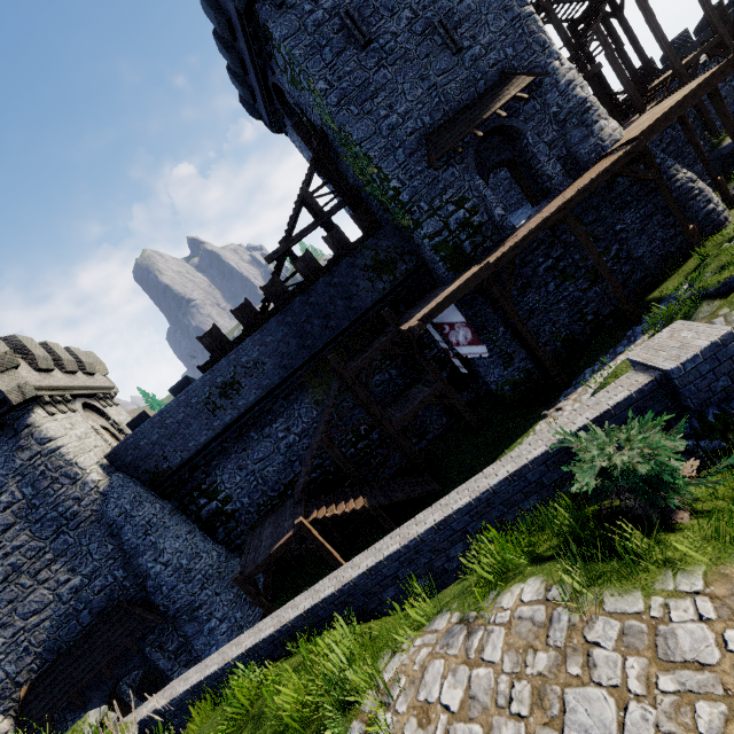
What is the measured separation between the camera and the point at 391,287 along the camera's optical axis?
18.6 meters

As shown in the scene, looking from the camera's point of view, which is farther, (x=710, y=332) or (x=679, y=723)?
(x=710, y=332)

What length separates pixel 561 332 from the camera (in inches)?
658

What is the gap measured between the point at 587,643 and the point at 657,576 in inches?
35.9

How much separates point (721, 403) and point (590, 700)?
4697 mm

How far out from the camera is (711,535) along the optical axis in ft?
11.5

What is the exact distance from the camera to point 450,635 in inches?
173

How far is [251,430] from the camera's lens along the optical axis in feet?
60.5

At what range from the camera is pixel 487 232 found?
16.9 m

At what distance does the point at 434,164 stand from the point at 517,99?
4.70 metres

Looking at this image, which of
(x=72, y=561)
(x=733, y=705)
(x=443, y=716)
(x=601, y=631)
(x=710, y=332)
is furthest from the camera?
(x=72, y=561)

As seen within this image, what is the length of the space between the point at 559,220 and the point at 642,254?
5.32 m

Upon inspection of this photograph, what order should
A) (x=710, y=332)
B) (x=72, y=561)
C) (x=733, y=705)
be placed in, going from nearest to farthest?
(x=733, y=705), (x=710, y=332), (x=72, y=561)

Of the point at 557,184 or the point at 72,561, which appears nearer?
the point at 72,561

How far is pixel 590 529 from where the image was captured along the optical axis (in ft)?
14.3

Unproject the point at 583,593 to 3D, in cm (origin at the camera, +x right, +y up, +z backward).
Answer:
(204, -213, -346)

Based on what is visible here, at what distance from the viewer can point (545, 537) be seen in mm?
5262

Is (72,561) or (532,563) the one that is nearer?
(532,563)

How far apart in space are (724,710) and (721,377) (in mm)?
4498

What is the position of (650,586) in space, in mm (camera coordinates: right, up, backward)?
(2613, -2022, -3379)

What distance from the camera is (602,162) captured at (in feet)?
51.6

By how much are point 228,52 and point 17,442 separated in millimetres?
20727

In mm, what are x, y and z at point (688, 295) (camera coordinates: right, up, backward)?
(9122, 2032, -10406)
